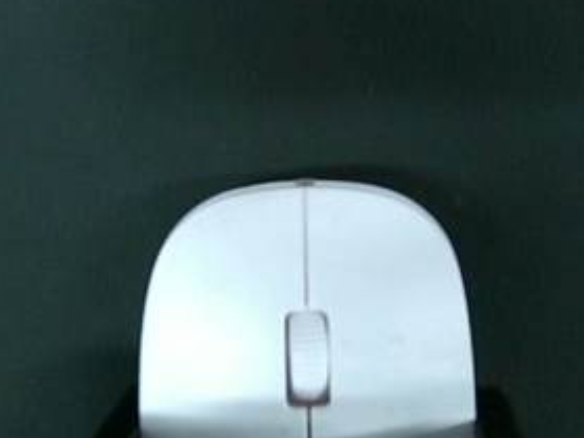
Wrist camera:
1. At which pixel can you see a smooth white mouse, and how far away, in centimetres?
(308, 401), 14.5 cm
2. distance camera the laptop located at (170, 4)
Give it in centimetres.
Not in the image
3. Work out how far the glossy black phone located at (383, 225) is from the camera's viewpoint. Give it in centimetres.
Glossy black phone not visible
